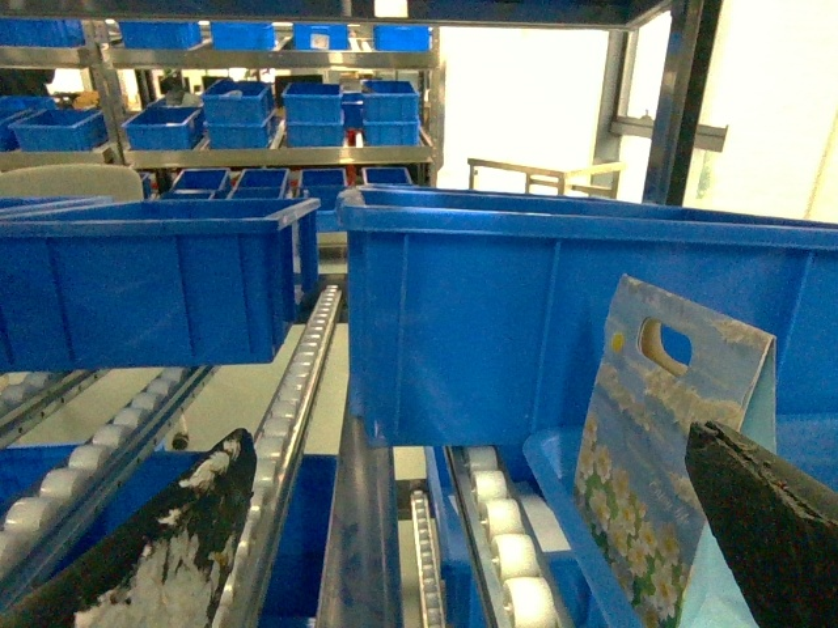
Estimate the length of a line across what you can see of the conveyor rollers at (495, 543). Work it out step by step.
Physical span ≈ 4.3 cm
Edge pixels: (470, 554), (531, 528)
Span in pixels = √((531 - 470)² + (554 - 528)²) = 66 px
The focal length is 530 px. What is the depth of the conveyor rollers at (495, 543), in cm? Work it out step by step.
Depth = focal length · physical span / span in pixels = 530 · 4.3 / 66 = 34.5 cm
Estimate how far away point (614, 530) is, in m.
0.285
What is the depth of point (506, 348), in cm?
37.2
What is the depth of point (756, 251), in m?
0.381
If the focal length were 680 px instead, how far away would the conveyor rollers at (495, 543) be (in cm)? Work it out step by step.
Depth = focal length · physical span / span in pixels = 680 · 4.3 / 66 = 44.3 cm
